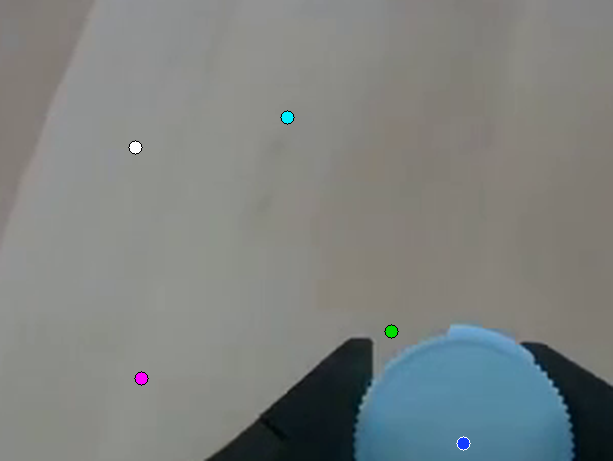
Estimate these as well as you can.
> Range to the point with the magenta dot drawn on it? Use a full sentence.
As far as I can tell, the point with the magenta dot drawn on it is 197 mm from the camera.
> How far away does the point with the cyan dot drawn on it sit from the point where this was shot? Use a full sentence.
From where the picture was taken, the point with the cyan dot drawn on it is about 216 mm away.
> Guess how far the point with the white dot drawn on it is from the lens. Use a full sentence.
As far as I can tell, the point with the white dot drawn on it is 218 mm from the camera.
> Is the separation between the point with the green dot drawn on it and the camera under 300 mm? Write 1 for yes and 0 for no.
1
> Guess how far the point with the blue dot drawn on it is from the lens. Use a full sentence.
In this image, the depth of the point with the blue dot drawn on it is roughly 76 mm.
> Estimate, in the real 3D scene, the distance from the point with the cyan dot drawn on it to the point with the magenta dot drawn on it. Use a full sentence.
The segment joining the point with the cyan dot drawn on it and the point with the magenta dot drawn on it has a length of 92 mm.
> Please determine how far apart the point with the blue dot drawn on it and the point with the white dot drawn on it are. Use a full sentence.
The actual distance between the point with the blue dot drawn on it and the point with the white dot drawn on it is close to 167 mm.
